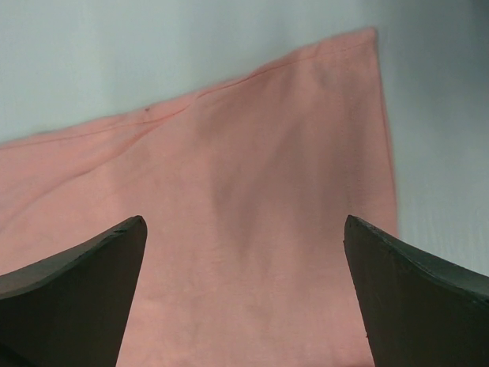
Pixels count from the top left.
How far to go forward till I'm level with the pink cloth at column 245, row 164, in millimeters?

59 millimeters

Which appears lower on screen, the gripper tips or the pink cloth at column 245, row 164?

the gripper tips

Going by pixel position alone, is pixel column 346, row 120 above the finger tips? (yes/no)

yes

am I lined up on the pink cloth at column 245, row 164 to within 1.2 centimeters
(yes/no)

no

